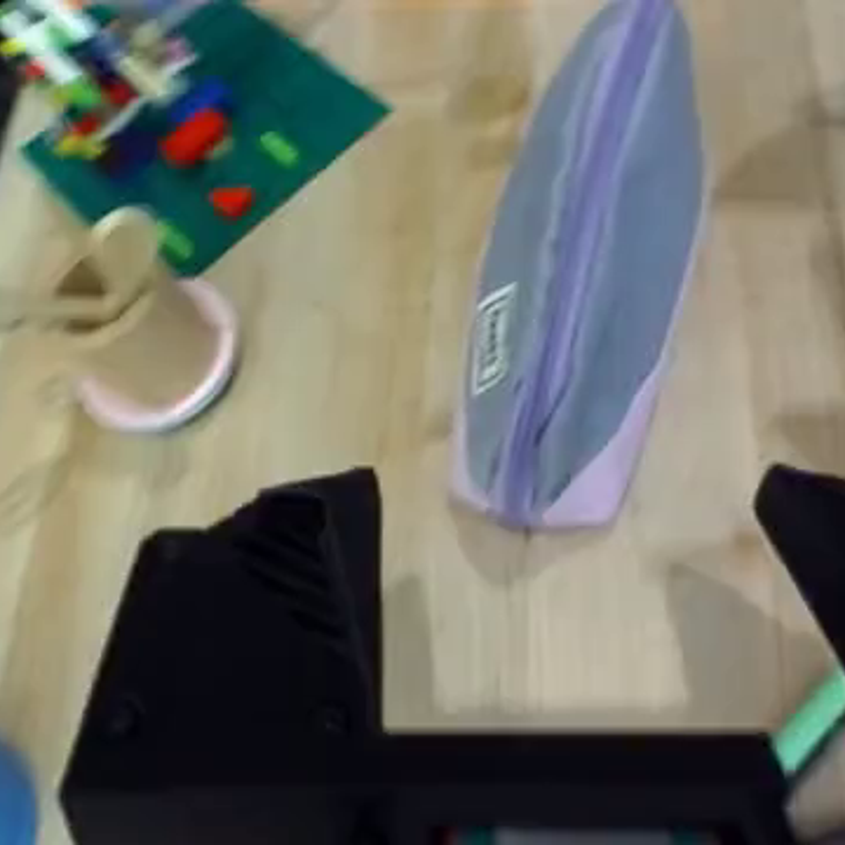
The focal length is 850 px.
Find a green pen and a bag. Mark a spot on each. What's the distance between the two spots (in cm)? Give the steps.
Green pen: at (818, 719), depth ≈ 29.3 cm
Bag: at (585, 280), depth ≈ 28.3 cm
Difference in the image plane ≈ 17.0 cm
Depth difference = 29.3 − 28.3 = 1.0 cm
Total distance = √(difference in the image plane² + depth difference²) = √(17.0² + 1.0²) = 17.0 cm
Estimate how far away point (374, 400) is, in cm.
39.3
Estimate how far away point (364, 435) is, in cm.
38.6
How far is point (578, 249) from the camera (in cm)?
28.6
